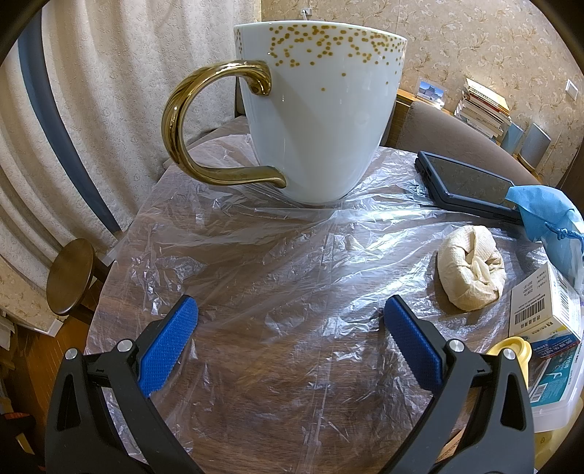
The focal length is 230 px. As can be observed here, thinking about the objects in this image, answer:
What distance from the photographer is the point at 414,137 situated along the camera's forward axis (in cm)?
80.5

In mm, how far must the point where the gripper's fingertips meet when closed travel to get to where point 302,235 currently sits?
37

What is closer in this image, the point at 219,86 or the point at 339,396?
the point at 339,396

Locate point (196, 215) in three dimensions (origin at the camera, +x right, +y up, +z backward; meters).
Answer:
(-0.064, 0.015, -0.144)

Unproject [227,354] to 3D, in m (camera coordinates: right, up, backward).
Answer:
(-0.030, -0.056, -0.095)

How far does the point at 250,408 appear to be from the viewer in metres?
0.080

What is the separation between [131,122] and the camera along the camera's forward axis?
28.68 inches

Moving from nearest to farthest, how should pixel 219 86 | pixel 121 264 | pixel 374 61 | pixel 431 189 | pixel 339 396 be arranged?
pixel 374 61, pixel 339 396, pixel 121 264, pixel 431 189, pixel 219 86

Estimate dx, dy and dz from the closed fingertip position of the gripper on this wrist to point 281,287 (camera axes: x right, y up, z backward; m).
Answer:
(-0.004, 0.009, 0.014)

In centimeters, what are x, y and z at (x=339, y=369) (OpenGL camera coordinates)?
(2.4, -6.2, -9.1)

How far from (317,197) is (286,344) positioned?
3.41 inches

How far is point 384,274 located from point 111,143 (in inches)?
43.35

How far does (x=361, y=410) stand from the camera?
0.258 ft

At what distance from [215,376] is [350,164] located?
0.130 meters

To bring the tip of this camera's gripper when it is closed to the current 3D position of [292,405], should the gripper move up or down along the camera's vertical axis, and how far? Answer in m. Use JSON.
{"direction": "down", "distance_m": 0.042}

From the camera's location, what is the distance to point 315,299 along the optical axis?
0.112 m

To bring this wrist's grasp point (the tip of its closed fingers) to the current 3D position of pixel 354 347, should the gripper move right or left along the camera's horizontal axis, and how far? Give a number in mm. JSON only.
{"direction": "right", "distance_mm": 32}

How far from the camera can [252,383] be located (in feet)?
0.287

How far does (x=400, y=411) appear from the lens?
0.248 ft

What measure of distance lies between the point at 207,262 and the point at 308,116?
9.4cm

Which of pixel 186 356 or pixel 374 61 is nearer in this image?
pixel 374 61

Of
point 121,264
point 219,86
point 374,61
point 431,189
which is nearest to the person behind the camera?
point 374,61

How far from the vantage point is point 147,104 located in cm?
74.7

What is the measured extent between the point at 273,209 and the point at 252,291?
0.058 m

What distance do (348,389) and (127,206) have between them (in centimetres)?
123.0

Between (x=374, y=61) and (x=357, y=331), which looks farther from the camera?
(x=357, y=331)

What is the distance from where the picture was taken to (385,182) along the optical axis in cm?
16.6
